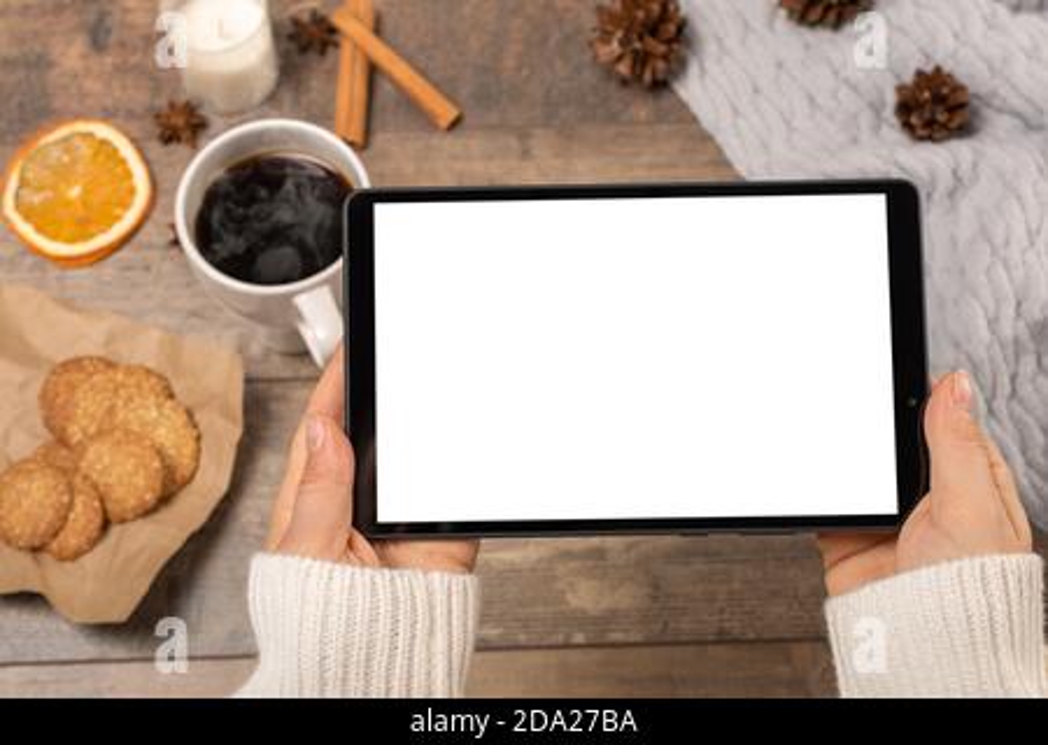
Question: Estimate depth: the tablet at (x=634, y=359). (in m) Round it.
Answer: 0.69 m

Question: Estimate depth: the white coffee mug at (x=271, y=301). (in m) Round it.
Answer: 0.74 m

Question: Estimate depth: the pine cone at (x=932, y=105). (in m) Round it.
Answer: 0.78 m

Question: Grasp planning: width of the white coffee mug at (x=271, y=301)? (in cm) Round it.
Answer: 8 cm

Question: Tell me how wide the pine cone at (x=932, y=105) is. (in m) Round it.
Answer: 0.03 m

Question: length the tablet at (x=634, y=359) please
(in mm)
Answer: 225 mm

